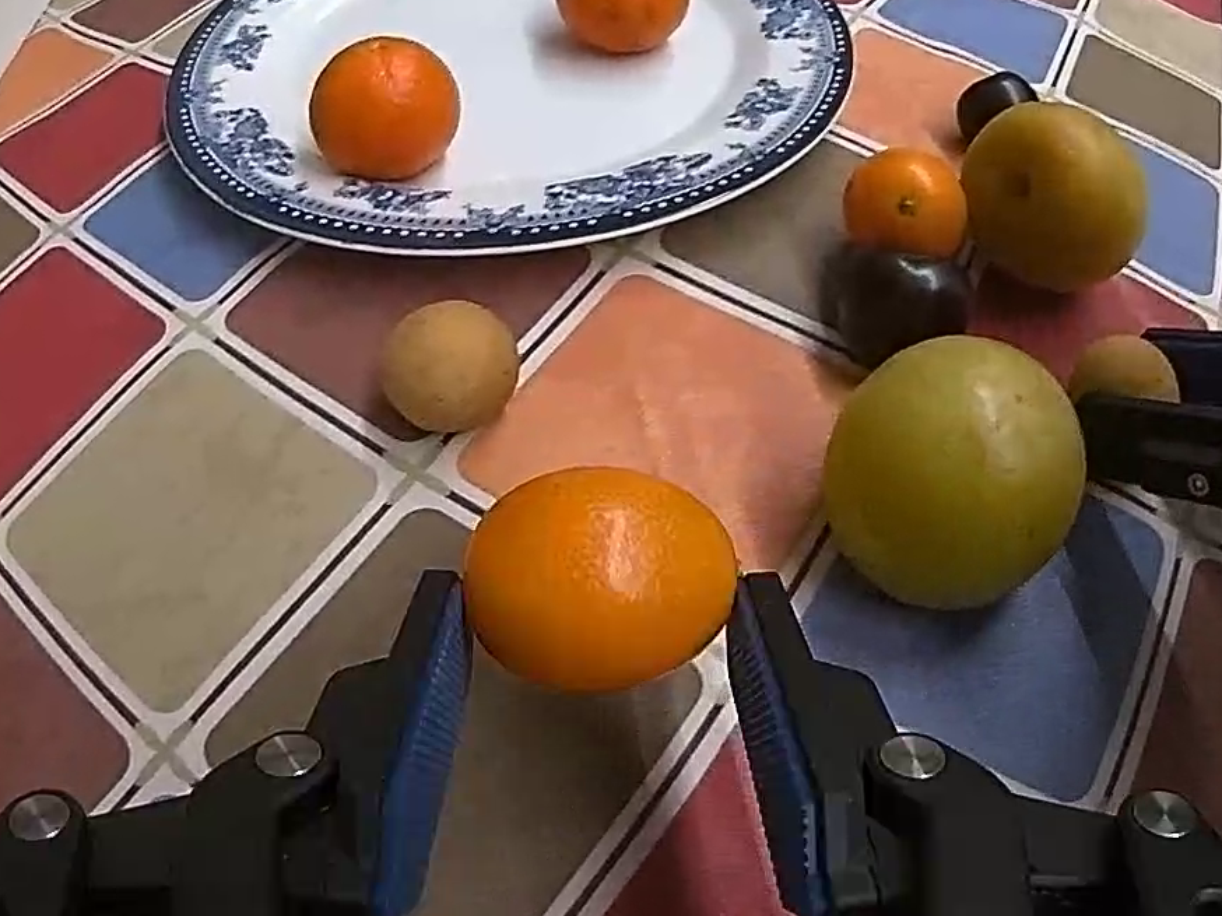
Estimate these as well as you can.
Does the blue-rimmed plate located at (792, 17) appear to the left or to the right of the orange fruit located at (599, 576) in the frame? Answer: right
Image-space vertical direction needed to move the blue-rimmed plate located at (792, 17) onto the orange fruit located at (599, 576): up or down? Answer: down
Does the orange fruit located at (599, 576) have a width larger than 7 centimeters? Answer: no
